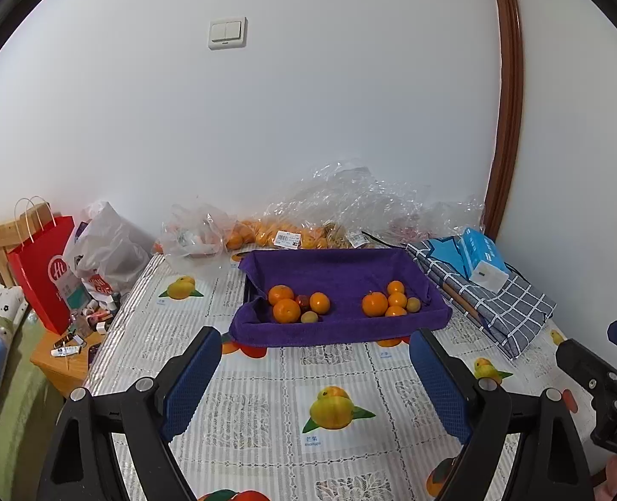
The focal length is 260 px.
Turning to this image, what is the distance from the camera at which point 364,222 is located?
635mm

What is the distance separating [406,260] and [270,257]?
282mm

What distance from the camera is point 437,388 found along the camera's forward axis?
3.11 inches

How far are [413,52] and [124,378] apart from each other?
0.904 metres

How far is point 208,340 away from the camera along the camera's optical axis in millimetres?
97

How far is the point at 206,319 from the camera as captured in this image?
399 mm

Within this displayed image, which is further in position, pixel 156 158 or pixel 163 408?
pixel 156 158

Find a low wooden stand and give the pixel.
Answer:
[64, 362]

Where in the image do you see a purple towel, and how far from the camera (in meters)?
[341, 270], 0.534 meters

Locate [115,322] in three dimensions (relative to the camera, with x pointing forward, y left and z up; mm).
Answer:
(360, 345, -124)

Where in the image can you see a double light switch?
(227, 33)

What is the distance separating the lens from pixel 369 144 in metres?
0.618

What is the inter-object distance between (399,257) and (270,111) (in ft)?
1.472

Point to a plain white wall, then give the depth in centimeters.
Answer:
(320,112), 57.1 centimeters

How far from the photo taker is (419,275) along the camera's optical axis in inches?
18.75

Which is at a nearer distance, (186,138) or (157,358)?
(157,358)

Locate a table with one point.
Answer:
(260, 389)

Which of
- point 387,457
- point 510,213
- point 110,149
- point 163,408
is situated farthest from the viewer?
point 510,213

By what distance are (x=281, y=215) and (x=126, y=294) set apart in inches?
17.76

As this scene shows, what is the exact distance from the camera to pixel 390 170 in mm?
656

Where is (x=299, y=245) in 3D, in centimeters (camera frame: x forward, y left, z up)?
(58.7, 1.9, 1.1)

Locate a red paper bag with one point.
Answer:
(43, 270)

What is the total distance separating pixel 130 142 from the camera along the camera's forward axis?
536 mm
